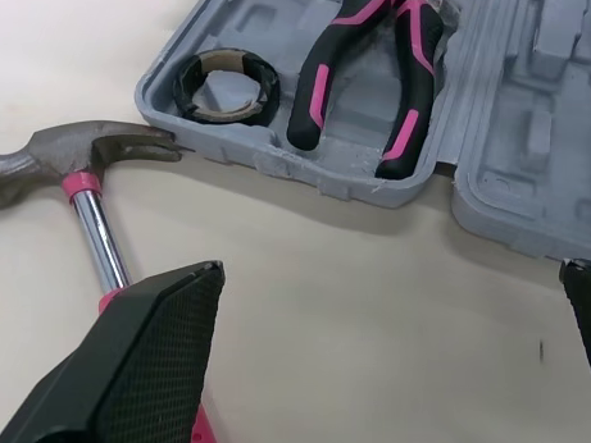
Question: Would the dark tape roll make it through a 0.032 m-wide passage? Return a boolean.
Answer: false

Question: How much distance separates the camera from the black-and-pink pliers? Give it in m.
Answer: 0.210

